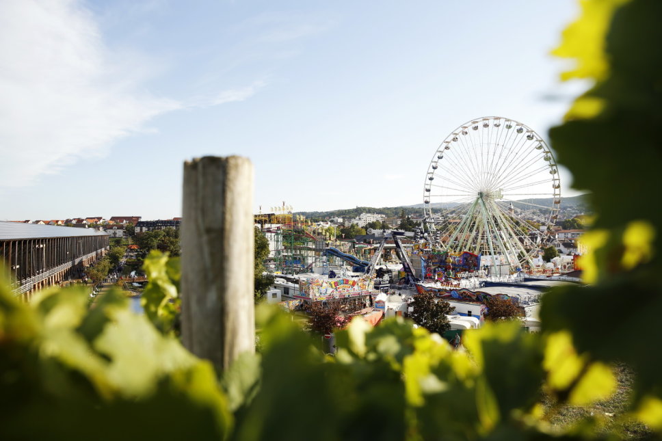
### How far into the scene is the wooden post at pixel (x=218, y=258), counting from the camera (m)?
Approximately 0.691 meters.

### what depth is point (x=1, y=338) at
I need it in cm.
66.9 centimeters.

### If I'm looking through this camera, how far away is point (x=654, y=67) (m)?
About 0.666 meters.

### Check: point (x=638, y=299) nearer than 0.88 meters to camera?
yes

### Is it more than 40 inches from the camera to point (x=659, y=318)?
no

